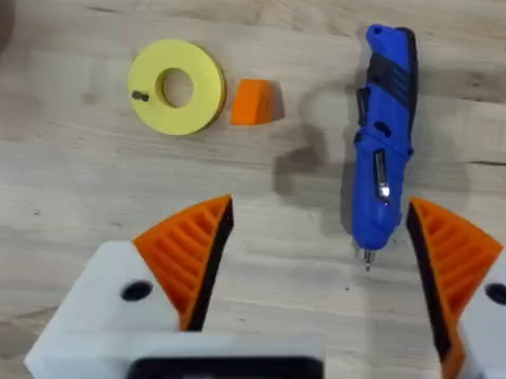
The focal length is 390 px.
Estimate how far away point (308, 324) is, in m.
0.422
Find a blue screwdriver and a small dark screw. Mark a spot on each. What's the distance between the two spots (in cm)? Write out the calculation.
Blue screwdriver: at (387, 95), depth ≈ 34.2 cm
Small dark screw: at (139, 95), depth ≈ 35.8 cm
Difference across the image ≈ 22.7 cm
Depth difference = 35.8 - 34.2 = 1.6 cm
Straight-line distance = √(difference across the image² + depth difference²) = √(22.7² + 1.6²) = 22.8 cm
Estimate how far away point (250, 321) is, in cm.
42.3
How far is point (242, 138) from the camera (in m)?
0.388
